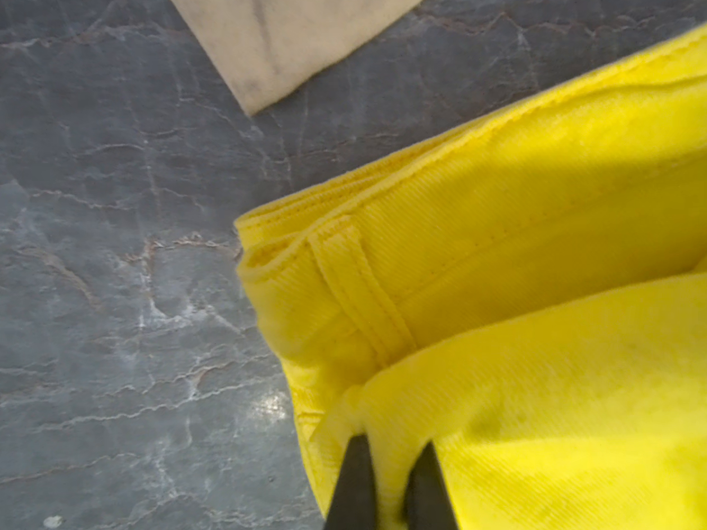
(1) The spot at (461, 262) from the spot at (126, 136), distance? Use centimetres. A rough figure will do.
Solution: 12 centimetres
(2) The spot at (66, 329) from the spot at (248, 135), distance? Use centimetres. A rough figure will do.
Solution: 9 centimetres
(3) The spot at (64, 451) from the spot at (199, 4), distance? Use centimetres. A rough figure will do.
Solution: 16 centimetres
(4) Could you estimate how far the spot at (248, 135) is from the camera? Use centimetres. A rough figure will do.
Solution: 13 centimetres
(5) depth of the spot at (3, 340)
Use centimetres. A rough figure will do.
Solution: 15 centimetres
